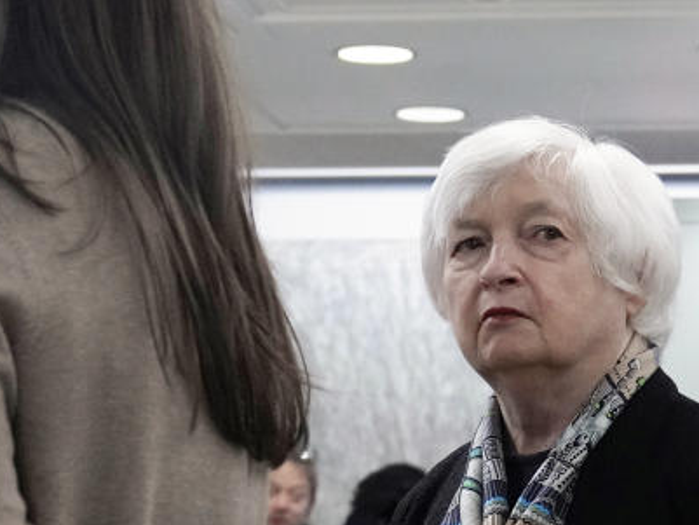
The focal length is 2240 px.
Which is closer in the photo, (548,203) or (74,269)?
(74,269)

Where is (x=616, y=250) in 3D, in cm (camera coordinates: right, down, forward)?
(28, -1, 232)

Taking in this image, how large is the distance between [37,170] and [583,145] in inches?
49.7

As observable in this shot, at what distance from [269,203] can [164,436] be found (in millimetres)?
9913

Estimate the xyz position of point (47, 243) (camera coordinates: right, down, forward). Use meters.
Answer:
(-0.16, -0.01, 1.17)

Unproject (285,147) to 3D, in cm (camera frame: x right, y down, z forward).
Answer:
(-28, -51, 986)

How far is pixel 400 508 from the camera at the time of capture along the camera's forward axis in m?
2.51

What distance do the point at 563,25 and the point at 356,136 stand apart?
7.35ft

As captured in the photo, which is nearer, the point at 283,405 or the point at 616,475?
the point at 283,405

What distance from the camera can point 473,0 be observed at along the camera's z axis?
23.5 feet

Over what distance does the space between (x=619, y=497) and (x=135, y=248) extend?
97 centimetres

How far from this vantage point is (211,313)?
4.09 ft

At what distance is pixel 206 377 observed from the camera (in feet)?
4.06

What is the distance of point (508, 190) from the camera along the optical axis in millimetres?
2359

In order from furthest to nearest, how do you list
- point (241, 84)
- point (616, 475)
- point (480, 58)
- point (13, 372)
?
point (480, 58), point (616, 475), point (241, 84), point (13, 372)

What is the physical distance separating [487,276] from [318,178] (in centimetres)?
858

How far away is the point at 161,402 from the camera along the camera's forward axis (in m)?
1.21

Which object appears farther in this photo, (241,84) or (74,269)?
(241,84)

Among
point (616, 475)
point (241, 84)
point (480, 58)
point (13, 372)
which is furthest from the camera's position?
point (480, 58)

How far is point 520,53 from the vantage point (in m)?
7.97

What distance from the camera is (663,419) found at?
2.16 m

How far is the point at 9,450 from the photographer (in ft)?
3.70

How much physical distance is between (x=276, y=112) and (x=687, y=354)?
2232mm
